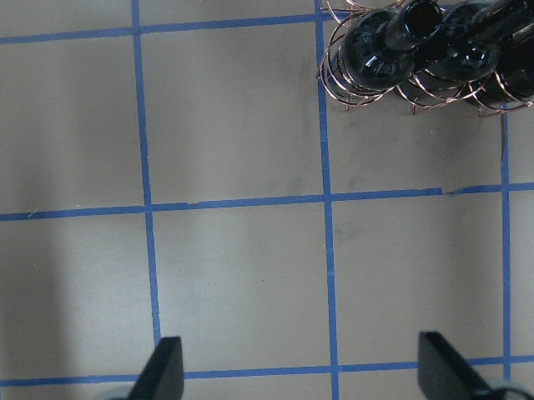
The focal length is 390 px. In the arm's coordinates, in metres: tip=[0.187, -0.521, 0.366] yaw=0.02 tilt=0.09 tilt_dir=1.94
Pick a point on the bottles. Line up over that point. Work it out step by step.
Bottles: at (376, 50)
Spot straight below the gripper: (287, 240)
Offset right in the picture ≈ 0.079 m
Offset up in the picture ≈ 0.187 m
Picture right, in the arm's axes = (cos(yaw), sin(yaw)) = (cos(0.02), sin(0.02)) = (1.000, 0.020)
Picture up, in the arm's axes = (-sin(yaw), cos(yaw)) = (-0.020, 1.000)
Move = offset right · picture right + offset up · picture up = 0.079 · (1.000, 0.020) + 0.187 · (-0.020, 1.000) = (0.075, 0.189) m
New position = tip + move = (0.187, -0.521) + (0.075, 0.189) = (0.262, -0.332) m
Length of the move = √(0.075² + 0.189²) = 0.203 m
Lined up to begin with (within 0.02 m)? 0.203 ≥ 0.02, so no
